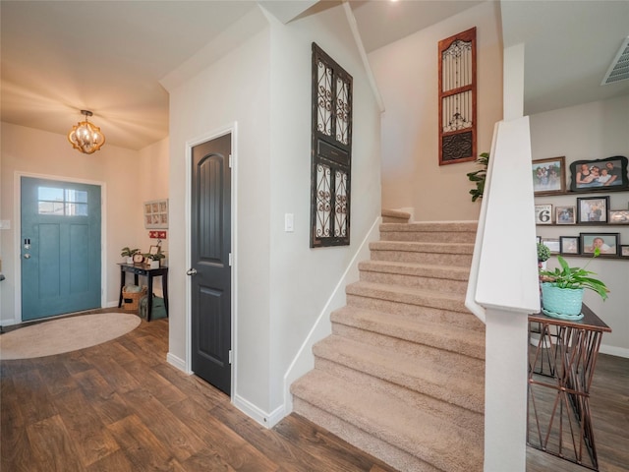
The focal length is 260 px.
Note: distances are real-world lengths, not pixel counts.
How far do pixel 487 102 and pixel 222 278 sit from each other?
373 cm

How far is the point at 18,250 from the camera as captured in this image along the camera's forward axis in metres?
3.61

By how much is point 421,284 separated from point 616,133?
2986mm

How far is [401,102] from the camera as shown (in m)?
3.97

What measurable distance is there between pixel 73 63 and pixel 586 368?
4.32 metres

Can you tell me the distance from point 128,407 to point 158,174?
141 inches

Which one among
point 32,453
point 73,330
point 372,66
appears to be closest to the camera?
point 32,453

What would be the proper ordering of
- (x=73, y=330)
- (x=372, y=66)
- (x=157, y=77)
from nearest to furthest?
1. (x=157, y=77)
2. (x=73, y=330)
3. (x=372, y=66)

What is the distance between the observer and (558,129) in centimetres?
321

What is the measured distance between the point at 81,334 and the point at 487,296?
168 inches

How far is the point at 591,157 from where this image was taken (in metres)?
3.03

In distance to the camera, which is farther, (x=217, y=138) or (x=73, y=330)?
(x=73, y=330)

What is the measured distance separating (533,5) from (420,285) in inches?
86.2

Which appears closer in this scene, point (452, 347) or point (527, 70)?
point (452, 347)

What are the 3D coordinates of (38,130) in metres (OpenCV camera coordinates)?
(-3.95, -1.51, 3.77)

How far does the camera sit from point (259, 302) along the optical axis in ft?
5.81

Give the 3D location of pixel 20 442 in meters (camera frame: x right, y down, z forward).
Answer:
(-1.74, 1.22, 1.56)

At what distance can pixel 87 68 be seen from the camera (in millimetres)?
2328

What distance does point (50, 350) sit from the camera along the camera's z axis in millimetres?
2789

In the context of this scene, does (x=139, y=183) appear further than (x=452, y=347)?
Yes

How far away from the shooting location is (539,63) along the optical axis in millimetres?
2451

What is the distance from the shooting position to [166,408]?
6.11ft

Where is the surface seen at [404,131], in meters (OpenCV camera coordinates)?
(1.35, -1.57, 3.96)
